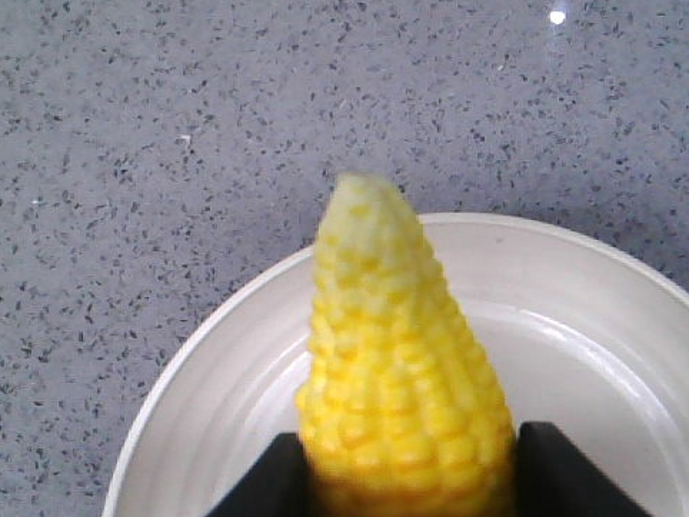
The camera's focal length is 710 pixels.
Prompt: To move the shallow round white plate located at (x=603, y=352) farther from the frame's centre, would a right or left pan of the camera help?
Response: left

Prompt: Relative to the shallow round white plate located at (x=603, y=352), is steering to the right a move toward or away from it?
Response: toward

